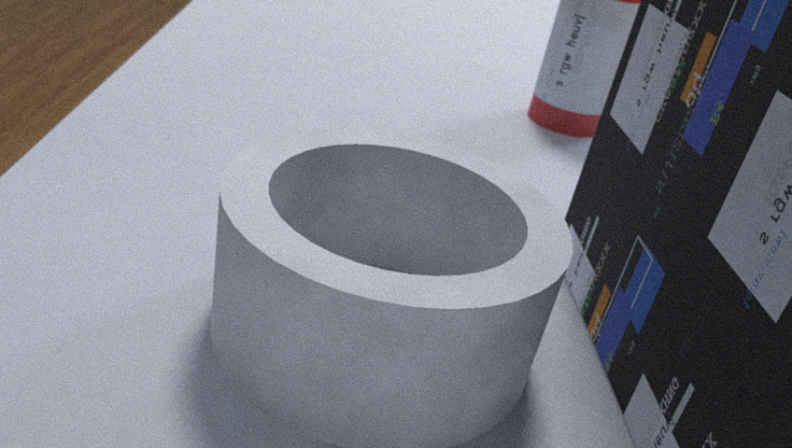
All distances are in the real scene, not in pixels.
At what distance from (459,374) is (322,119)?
0.736 feet

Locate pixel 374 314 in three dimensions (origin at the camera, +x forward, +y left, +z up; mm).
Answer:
(162, 5, -21)

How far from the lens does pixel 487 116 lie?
1.394ft

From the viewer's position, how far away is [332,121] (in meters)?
0.37

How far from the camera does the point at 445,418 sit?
0.599 feet

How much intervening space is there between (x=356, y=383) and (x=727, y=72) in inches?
4.92

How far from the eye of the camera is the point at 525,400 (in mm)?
212

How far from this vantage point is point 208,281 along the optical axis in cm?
23.4

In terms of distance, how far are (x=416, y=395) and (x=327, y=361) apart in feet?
0.08

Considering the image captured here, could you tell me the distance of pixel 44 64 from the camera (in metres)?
2.51

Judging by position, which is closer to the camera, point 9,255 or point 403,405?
point 403,405

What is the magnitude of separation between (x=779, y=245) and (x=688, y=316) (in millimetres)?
38

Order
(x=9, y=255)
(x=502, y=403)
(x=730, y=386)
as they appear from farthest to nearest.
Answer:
1. (x=9, y=255)
2. (x=502, y=403)
3. (x=730, y=386)

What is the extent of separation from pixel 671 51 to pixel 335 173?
0.11 metres

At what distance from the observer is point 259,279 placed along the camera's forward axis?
172mm

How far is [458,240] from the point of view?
24.4 centimetres

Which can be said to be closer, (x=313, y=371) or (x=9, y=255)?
(x=313, y=371)

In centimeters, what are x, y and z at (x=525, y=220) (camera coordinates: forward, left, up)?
(20.9, -3.8, 0.1)

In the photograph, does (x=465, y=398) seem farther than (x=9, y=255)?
No

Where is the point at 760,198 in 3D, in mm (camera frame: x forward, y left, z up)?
(162, -84, 6)

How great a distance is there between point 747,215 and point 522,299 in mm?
56

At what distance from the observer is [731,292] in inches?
6.60

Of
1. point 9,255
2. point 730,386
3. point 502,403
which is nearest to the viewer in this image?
point 730,386
